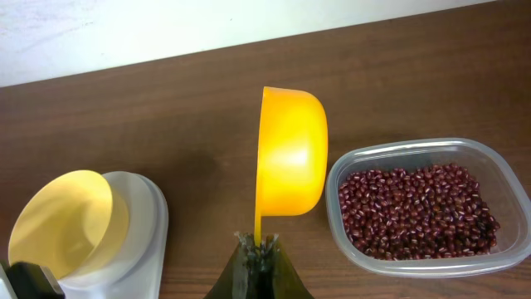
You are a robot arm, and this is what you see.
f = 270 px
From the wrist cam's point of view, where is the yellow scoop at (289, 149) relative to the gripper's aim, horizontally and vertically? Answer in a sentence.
Adjust 0.4 inches to the right and 1.3 inches up.
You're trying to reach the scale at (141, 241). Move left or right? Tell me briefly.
Looks like left.
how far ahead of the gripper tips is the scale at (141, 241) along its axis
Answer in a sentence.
The scale at (141, 241) is 6.3 inches ahead.
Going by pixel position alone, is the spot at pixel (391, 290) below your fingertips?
Yes.
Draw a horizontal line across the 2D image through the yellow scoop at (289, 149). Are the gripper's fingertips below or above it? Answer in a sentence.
The gripper's fingertips appear below the yellow scoop at (289, 149) in the 2D image.
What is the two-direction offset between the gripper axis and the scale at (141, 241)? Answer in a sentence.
In gripper coordinates, pointing the fingers straight at the scale at (141, 241) calls for a shift of 5.5 inches to the left and 5.9 inches down.
